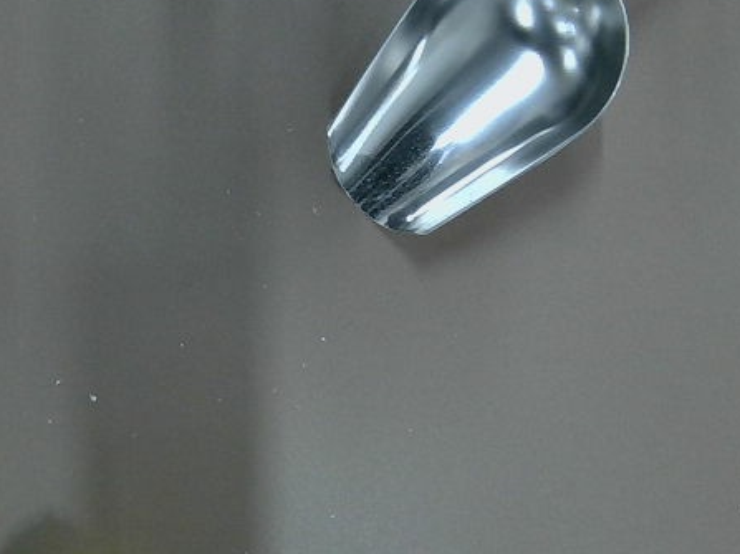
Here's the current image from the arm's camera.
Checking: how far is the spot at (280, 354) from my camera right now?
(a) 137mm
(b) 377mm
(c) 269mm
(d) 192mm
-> (b) 377mm
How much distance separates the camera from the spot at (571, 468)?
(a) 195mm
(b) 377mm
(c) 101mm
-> (b) 377mm
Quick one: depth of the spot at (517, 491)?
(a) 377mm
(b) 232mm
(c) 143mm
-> (a) 377mm
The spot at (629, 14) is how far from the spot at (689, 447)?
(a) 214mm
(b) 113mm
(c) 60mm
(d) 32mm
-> (a) 214mm
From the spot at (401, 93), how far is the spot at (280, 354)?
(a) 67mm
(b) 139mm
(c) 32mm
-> (b) 139mm
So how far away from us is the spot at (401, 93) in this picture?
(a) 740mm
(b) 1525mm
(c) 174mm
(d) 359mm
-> (d) 359mm
